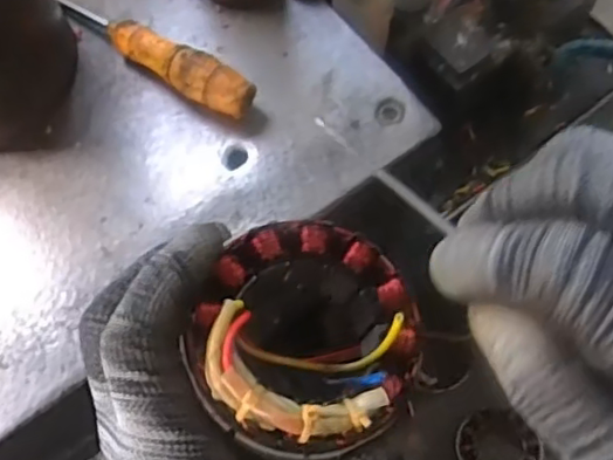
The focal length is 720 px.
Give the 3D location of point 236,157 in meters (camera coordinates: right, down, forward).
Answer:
(-0.044, -0.046, 0.465)

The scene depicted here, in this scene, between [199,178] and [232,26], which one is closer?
[199,178]

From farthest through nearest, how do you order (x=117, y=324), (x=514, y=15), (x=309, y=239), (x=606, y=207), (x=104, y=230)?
(x=514, y=15) > (x=104, y=230) > (x=309, y=239) > (x=117, y=324) > (x=606, y=207)

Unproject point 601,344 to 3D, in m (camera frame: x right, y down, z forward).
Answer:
(0.074, 0.029, 0.177)

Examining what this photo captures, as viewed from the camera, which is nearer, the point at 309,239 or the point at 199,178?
the point at 309,239

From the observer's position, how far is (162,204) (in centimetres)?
45.3

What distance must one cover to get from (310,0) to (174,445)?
36.9cm

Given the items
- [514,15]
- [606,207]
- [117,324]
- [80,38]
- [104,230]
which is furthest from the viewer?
[514,15]

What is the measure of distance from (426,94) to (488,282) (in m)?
0.440

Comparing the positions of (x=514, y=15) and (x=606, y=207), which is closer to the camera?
(x=606, y=207)

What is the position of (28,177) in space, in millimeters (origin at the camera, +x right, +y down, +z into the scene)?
(-176, -33, 466)

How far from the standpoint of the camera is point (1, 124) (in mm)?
457

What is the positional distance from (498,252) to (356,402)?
0.084m

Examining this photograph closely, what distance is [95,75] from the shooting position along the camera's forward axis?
494 mm

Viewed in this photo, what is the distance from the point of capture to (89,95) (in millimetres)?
488

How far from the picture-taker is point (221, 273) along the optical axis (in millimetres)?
258

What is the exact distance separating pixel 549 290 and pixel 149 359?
125 mm

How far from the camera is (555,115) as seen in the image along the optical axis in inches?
25.82

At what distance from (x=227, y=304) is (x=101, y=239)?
0.224m

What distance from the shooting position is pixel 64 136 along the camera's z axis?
47.7cm

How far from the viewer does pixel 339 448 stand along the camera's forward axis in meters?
0.244

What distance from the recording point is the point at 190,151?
469 mm
